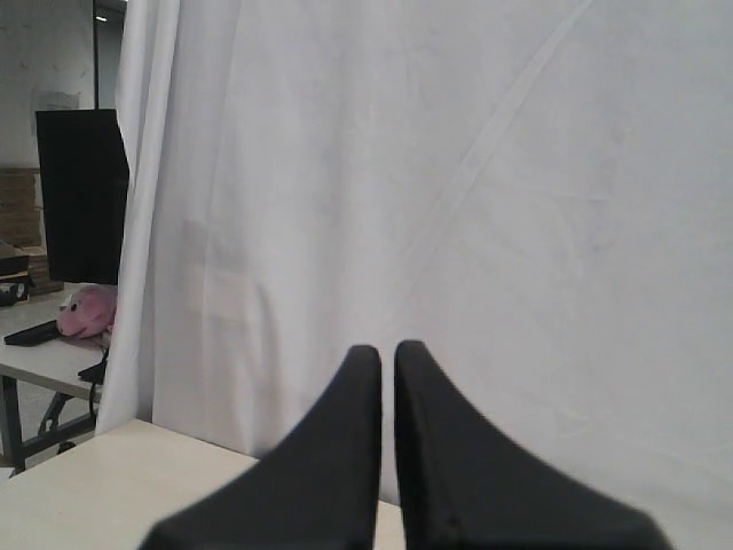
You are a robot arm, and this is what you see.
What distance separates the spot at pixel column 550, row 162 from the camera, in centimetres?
65.5 cm.
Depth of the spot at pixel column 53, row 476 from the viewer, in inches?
31.8 in.
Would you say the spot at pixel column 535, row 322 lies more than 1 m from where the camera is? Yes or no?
No.
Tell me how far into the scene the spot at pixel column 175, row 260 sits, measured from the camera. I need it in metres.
0.879 m.
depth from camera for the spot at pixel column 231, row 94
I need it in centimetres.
79.2 cm.
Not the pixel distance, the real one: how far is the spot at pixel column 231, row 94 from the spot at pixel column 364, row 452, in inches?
30.8 in.
